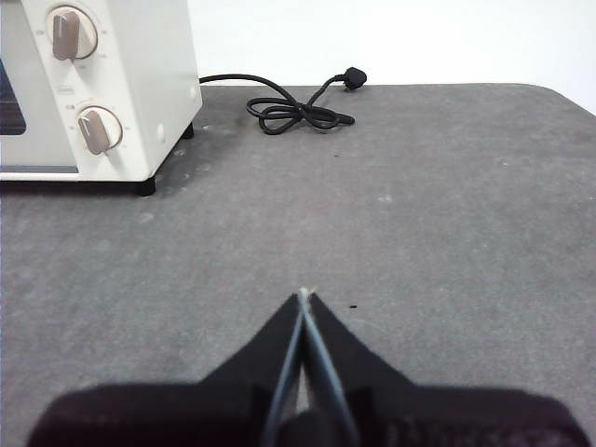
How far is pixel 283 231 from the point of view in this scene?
36.7 cm

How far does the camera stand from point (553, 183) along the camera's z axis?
0.438 m

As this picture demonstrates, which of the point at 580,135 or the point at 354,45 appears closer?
the point at 580,135

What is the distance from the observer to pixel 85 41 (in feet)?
1.026

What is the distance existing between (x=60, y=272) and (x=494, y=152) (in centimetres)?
46.6

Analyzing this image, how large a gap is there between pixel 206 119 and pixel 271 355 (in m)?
0.549

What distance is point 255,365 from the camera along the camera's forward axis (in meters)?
0.085

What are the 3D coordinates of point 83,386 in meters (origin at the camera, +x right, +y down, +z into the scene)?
(-0.126, 0.093, 0.239)

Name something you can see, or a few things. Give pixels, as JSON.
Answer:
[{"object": "cord", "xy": [293, 111]}]

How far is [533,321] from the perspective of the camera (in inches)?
11.09

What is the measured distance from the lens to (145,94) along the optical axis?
368 mm

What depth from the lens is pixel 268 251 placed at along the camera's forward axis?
343mm

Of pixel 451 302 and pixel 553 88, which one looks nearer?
pixel 451 302

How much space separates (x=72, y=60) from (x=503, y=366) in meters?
0.370

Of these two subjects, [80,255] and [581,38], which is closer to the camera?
[80,255]

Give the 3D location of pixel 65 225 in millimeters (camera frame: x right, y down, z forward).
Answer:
(-211, 3, 371)

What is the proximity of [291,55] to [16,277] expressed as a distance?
54.2cm

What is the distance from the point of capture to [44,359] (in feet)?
0.833
